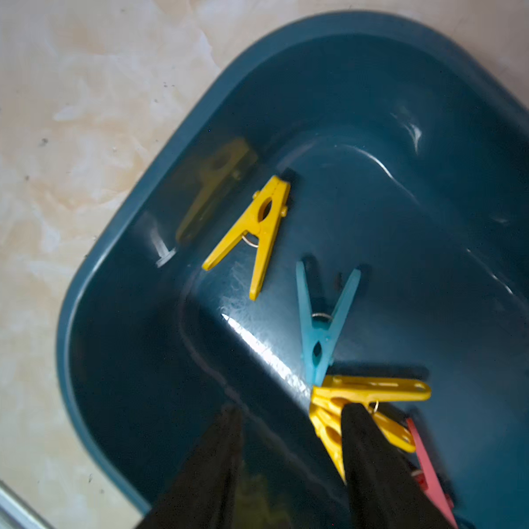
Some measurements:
(1) How far does the light-blue clothespin at (x=321, y=333) sit from the gripper fingertips, in centimeters? Answer in JSON.
Solution: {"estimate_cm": 5.5}
(2) I need to center on the yellow plastic clothespin at (x=341, y=390). Shift left or right? Answer in JSON.
Solution: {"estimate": "right"}
(3) What's the distance to the yellow plastic clothespin at (x=341, y=390) from the camera position, in centimeters? Answer in JSON.
Solution: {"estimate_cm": 14.6}
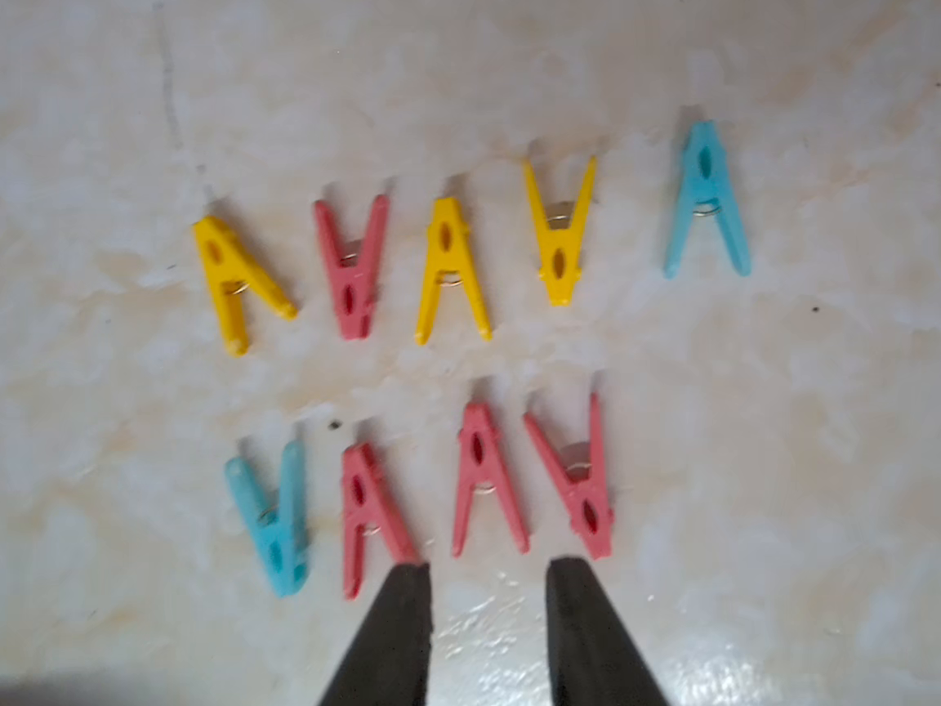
(4) How far does the red clothespin at (x=485, y=472) sit from the gripper fingertips, in centimeters? Answer in JSON.
Solution: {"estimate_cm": 11.7}
(5) I need to center on the yellow clothespin at (x=234, y=271). Shift left or right? Answer in JSON.
Solution: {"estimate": "left"}
(6) What's the distance to the yellow clothespin at (x=234, y=271) from the camera position, in centimeters? Answer in JSON.
Solution: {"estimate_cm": 23.0}
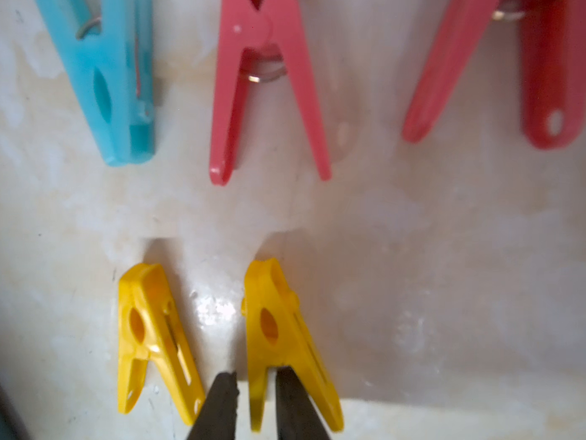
(7) How far does the light blue clothespin at (x=103, y=45) sit from the gripper fingertips, in centimeters? Answer in JSON.
Solution: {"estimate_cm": 10.2}
(8) I need to center on the yellow clothespin at (x=150, y=329). Shift left or right? Answer in JSON.
Solution: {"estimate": "left"}
(9) What's the distance to the red clothespin at (x=262, y=35) from the camera position, in centimeters? Answer in JSON.
Solution: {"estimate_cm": 5.9}
